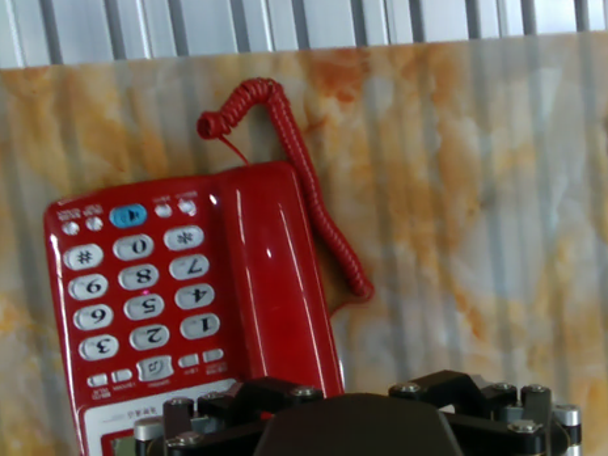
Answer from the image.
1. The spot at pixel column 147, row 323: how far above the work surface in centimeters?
4.4
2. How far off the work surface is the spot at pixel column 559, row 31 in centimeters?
0.0
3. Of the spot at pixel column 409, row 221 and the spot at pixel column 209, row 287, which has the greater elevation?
spot at pixel column 209, row 287
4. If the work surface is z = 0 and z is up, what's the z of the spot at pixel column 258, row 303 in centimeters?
4.1
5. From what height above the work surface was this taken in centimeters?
41.0
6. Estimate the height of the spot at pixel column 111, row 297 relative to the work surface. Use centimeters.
4.0
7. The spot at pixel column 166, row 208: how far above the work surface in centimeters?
3.0
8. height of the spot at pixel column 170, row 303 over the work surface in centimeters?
4.2
